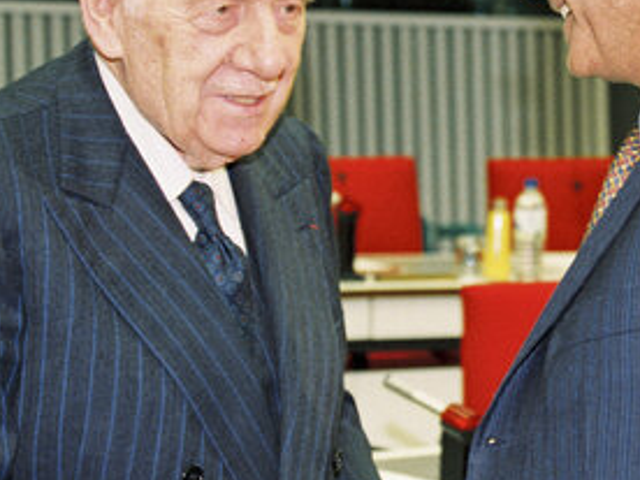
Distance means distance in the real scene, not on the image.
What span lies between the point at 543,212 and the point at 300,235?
3.52 metres

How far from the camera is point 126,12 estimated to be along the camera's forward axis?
184 cm

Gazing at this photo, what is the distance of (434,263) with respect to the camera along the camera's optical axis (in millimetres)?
5856

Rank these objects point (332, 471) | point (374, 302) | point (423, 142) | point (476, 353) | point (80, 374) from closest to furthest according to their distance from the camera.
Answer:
1. point (80, 374)
2. point (332, 471)
3. point (476, 353)
4. point (374, 302)
5. point (423, 142)

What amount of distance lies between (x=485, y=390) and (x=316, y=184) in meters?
1.82

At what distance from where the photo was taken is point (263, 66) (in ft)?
6.04

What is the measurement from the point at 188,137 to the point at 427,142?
765cm

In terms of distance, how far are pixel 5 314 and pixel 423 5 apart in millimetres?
7916

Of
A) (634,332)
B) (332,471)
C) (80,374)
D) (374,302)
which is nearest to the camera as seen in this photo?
(634,332)

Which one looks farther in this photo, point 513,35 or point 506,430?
point 513,35

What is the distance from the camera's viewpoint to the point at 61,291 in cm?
176

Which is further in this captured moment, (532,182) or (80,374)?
(532,182)

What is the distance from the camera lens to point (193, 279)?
6.02 ft

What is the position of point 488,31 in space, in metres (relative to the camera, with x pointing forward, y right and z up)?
(9.52, 0.91, 1.14)

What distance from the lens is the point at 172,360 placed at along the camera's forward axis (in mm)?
1785

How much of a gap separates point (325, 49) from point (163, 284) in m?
7.54

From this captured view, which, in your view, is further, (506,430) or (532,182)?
(532,182)

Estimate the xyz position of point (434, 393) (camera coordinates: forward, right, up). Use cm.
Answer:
(535, 35, -46)

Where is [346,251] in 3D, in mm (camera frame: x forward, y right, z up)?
(5474, 84, -36)

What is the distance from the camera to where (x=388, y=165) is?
21.0ft

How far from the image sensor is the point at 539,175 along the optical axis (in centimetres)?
634

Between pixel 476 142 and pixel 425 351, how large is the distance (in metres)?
4.15

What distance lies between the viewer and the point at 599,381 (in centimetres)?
147
